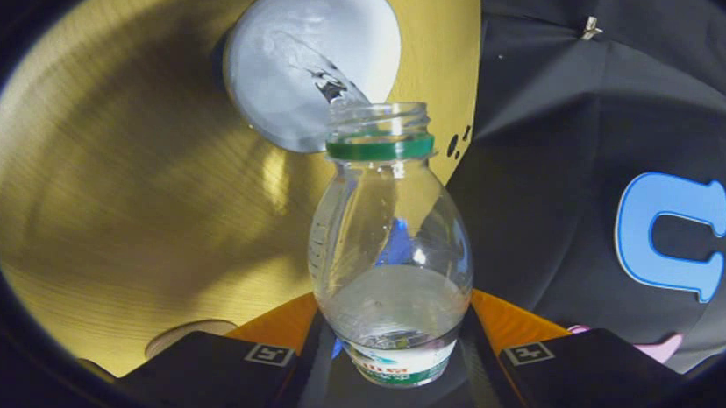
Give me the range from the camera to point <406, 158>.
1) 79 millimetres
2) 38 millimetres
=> 1
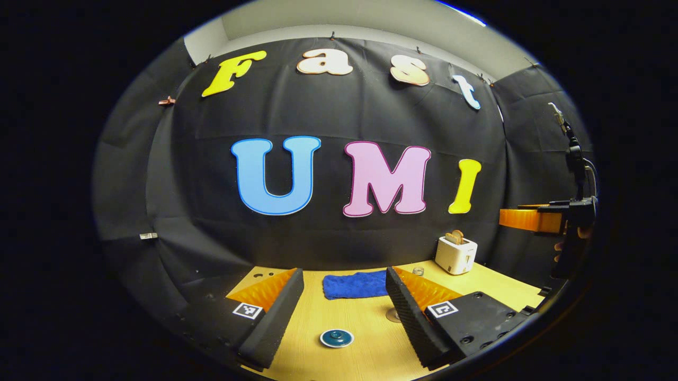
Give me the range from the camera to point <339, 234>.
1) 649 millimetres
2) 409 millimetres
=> 1
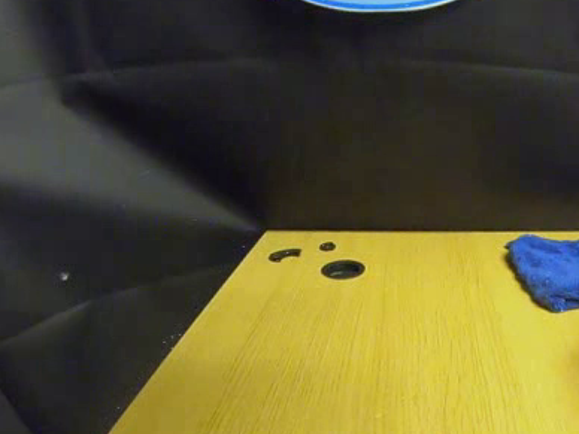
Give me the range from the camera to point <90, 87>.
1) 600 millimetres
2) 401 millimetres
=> 1
